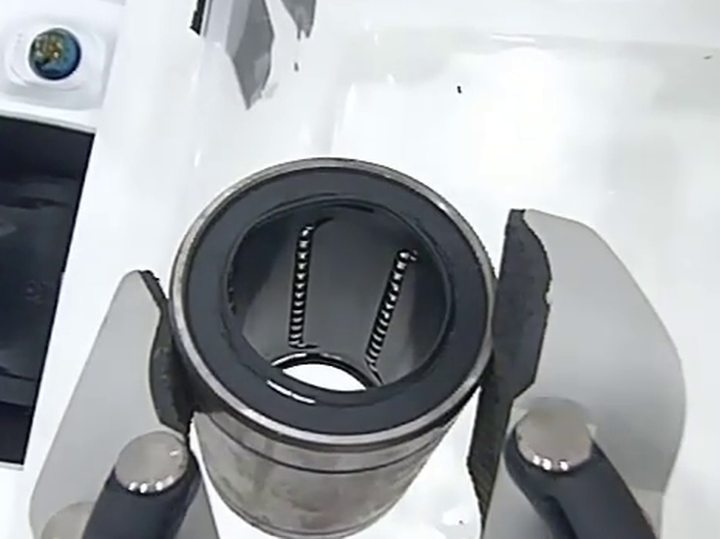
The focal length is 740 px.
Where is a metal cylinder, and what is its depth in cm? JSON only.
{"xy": [331, 261], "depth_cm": 13.1}
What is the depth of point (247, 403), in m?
0.10
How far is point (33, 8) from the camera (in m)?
0.67
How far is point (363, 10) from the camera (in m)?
0.30
